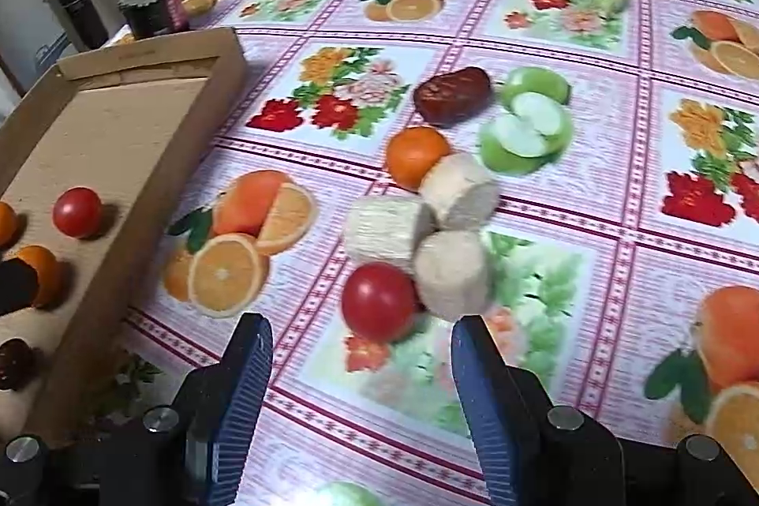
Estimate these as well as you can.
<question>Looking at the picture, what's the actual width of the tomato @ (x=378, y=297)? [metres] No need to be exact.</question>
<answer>0.03</answer>
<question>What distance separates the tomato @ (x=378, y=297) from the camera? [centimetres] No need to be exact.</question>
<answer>17</answer>
